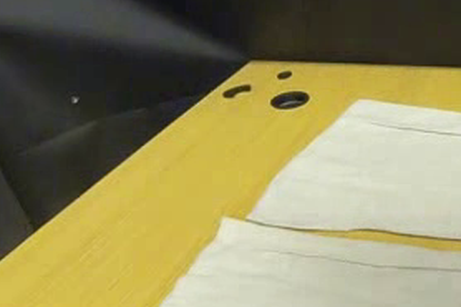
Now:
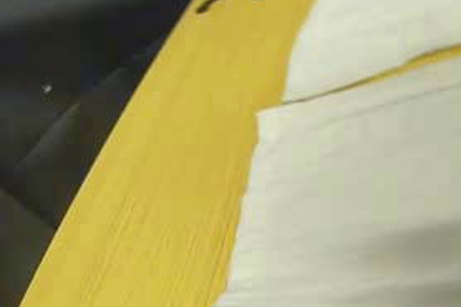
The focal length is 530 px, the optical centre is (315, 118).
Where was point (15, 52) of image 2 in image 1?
[61, 61]
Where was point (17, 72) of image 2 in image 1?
[55, 78]
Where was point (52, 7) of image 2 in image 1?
[107, 36]
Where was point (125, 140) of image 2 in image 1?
[112, 185]
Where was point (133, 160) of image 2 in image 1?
[110, 206]
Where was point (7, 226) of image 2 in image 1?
out of view
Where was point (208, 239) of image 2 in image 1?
[132, 298]
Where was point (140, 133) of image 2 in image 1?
[126, 185]
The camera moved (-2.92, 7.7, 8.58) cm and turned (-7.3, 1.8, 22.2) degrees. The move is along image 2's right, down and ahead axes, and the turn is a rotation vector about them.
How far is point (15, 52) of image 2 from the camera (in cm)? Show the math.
In image 1: (61, 61)
Lens distortion: too large to triangulate
Depth by eye ≈ 68.9 cm
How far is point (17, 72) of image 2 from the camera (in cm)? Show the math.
In image 1: (55, 78)
Lens distortion: too large to triangulate
Depth by eye ≈ 70.0 cm
